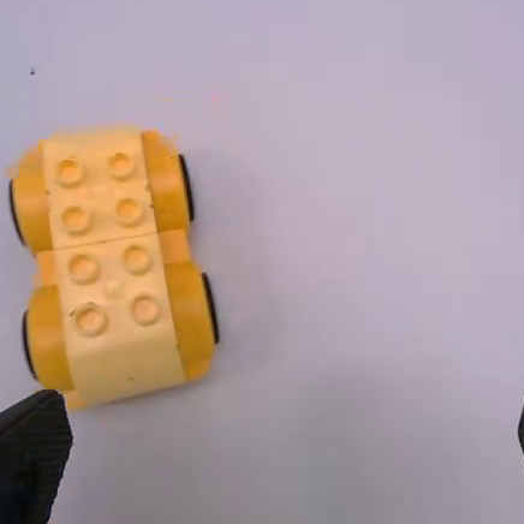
I'm curious how wide the yellow car is. Use m.
around 0.050 m
What is the longest measurement of the yellow car (m)?
around 0.087 m
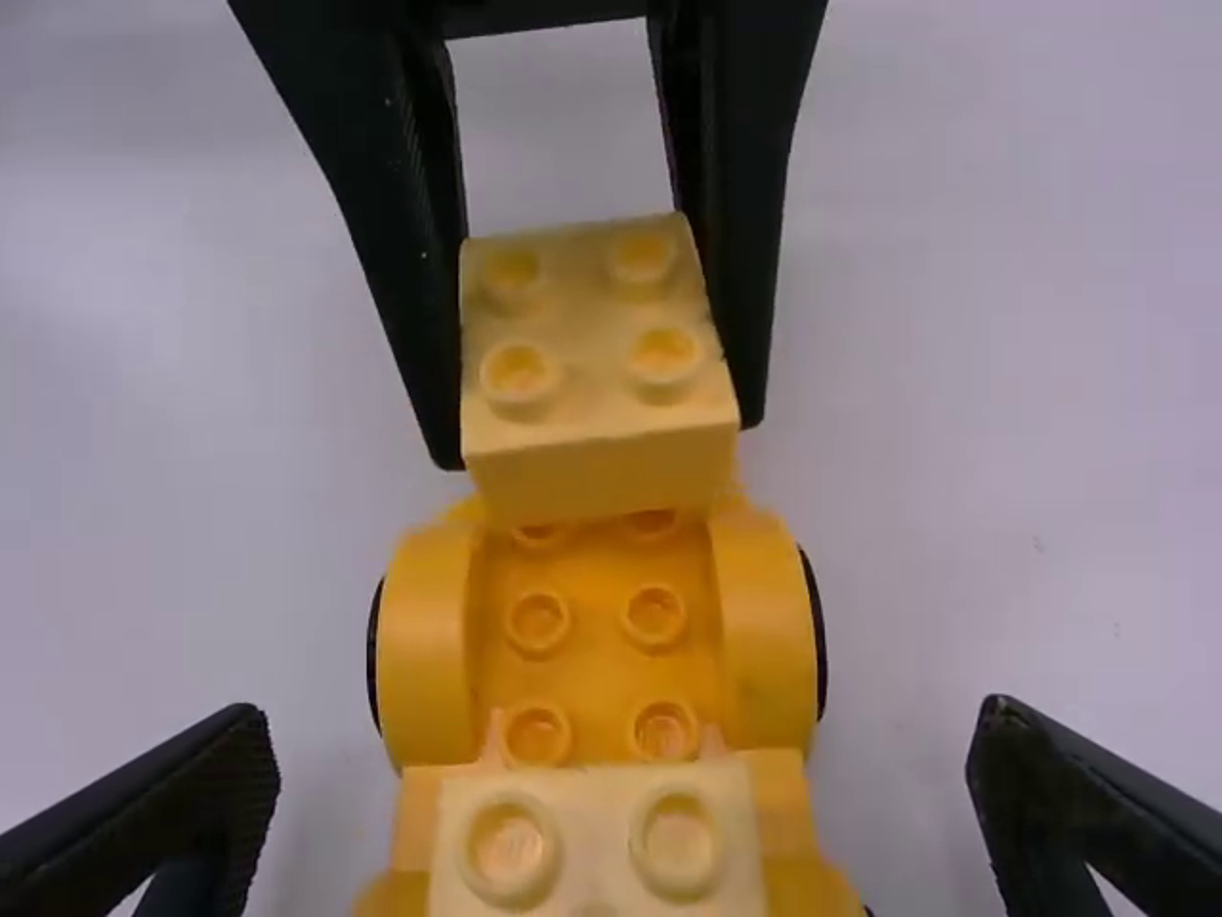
I'm curious how wide the pinched block is. Use m.
around 0.031 m
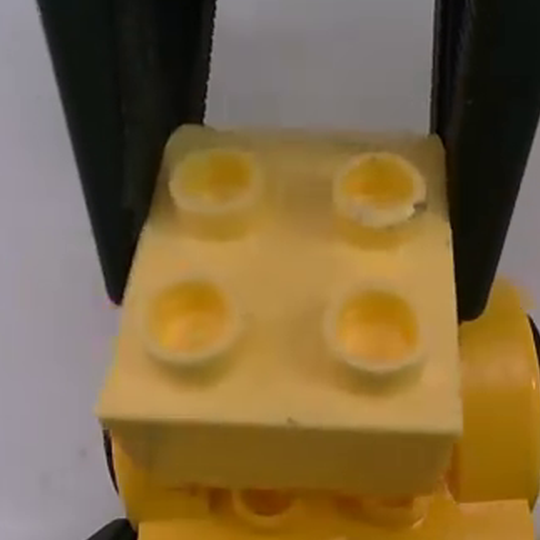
I'm curious how wide the pale yellow block is. Use m.
around 0.033 m
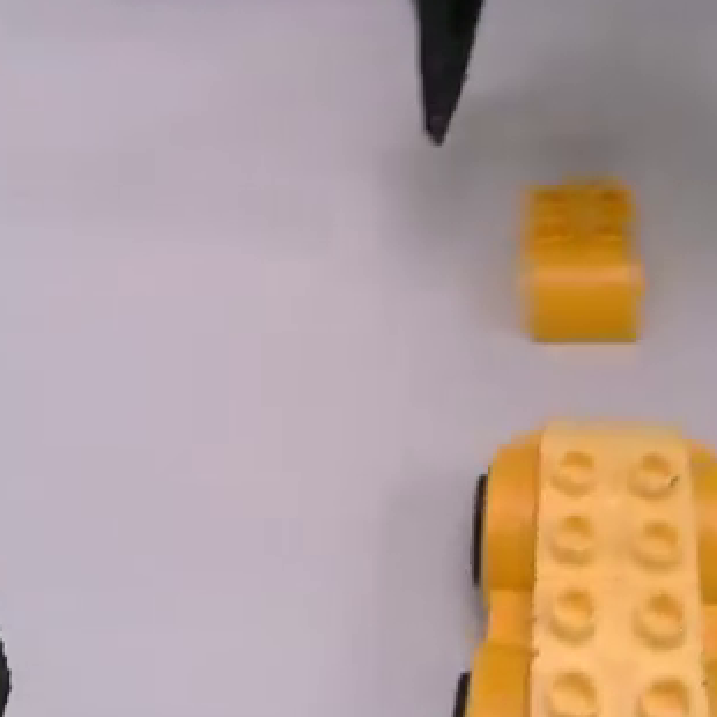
I'm curious how wide the brick is. Use m.
around 0.034 m
